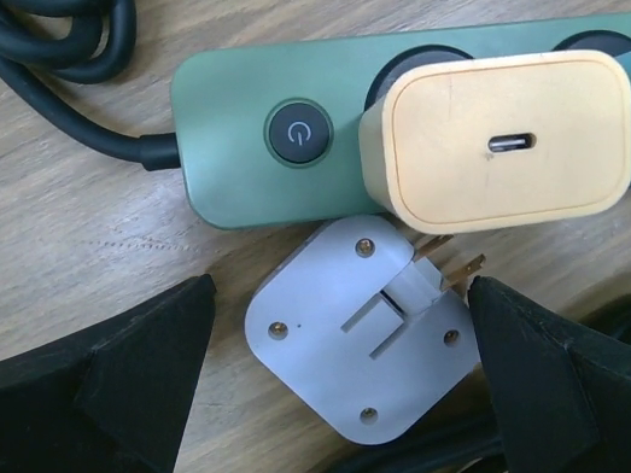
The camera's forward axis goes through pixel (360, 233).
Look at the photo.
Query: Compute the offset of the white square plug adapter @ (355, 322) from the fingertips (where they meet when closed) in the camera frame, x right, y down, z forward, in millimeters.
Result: (4, 11, -8)
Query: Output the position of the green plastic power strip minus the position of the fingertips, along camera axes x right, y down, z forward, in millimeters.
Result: (-17, -46, -32)
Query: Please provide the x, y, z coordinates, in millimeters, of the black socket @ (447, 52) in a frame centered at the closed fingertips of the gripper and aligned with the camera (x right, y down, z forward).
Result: (28, -62, -31)
